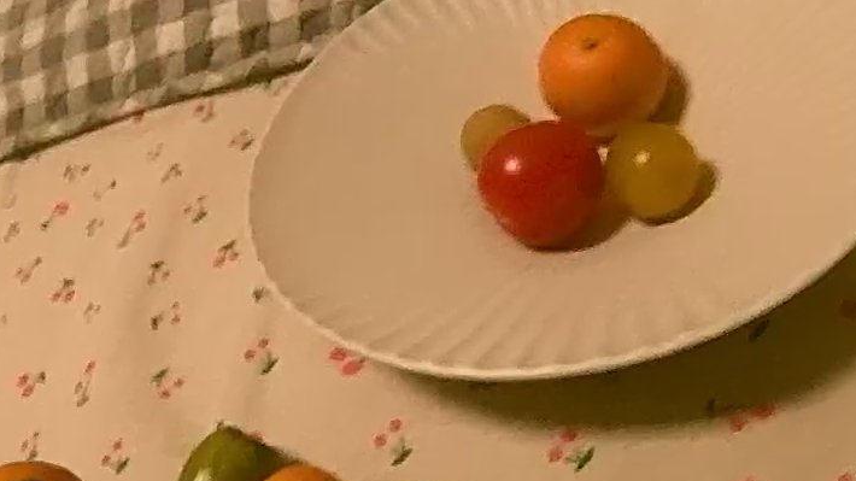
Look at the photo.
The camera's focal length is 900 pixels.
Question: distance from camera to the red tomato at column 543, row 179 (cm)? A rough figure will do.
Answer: 26

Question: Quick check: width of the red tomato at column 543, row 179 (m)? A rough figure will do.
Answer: 0.04

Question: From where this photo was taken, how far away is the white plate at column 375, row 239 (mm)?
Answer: 281

